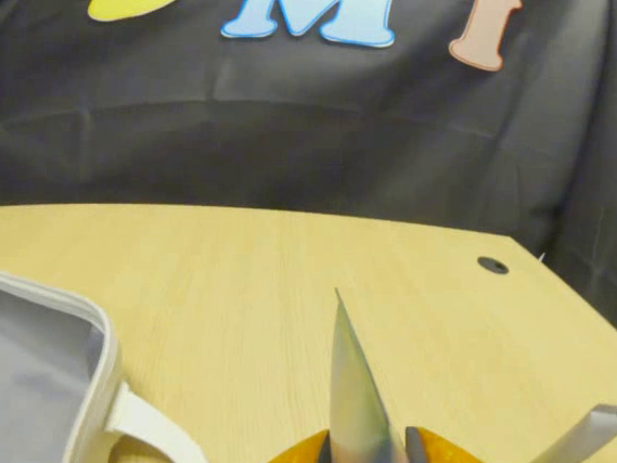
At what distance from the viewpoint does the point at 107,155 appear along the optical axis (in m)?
0.791

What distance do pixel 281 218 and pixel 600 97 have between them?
3.371ft

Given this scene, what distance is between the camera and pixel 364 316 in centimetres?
38.9

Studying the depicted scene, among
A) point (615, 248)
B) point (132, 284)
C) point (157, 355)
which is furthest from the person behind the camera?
point (615, 248)

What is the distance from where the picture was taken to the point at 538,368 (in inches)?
12.13

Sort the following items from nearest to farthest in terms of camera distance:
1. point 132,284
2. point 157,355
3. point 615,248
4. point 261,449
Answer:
point 261,449
point 157,355
point 132,284
point 615,248

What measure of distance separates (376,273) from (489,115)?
657 mm

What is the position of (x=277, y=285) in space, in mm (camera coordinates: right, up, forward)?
(-41, -76, 431)

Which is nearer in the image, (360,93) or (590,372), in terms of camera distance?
(590,372)

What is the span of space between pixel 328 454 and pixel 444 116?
35.49 inches

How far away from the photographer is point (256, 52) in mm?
741

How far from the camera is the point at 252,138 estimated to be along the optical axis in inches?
32.31

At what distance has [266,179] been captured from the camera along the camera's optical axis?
2.839ft

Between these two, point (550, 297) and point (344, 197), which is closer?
point (550, 297)

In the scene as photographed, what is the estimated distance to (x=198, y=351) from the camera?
29.9 cm

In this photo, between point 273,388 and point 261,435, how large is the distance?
5.4 centimetres

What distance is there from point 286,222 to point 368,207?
0.329 m

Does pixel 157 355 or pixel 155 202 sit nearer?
pixel 157 355

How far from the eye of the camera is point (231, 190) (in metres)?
0.863

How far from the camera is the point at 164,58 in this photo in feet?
2.353

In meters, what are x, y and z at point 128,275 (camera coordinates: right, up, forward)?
(-0.241, -0.054, 0.413)

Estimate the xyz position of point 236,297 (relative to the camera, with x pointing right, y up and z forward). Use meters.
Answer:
(-0.086, -0.085, 0.397)

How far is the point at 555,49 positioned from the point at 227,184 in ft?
3.358
